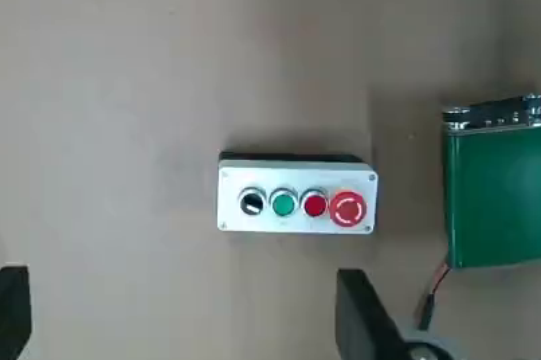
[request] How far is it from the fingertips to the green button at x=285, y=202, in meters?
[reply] 0.404 meters
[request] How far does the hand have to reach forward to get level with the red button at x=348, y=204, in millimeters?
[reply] 377 millimeters
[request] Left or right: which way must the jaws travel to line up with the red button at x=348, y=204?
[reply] right
